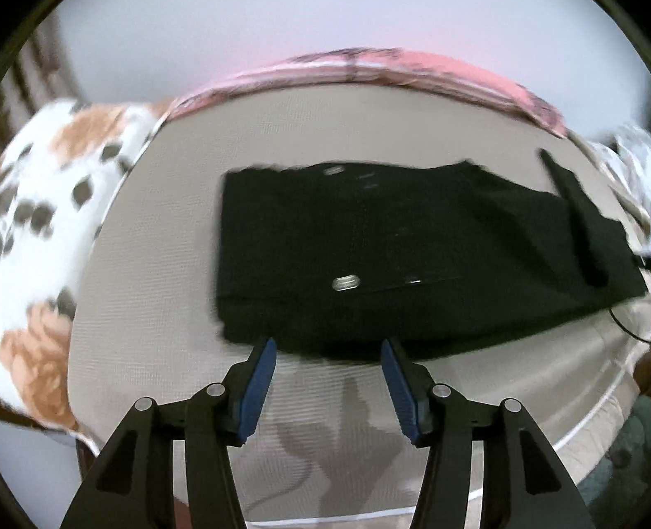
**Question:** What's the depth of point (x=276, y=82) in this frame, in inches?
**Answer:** 15.6 inches

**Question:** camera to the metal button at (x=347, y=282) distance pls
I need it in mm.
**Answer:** 174 millimetres

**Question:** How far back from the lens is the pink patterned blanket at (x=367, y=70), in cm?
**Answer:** 38.4 centimetres

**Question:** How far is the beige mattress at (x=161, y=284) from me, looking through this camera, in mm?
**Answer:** 218 millimetres

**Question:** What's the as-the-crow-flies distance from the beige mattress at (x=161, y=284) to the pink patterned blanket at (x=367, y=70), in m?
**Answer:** 0.495 metres

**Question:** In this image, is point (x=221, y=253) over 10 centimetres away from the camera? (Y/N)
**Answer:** Y

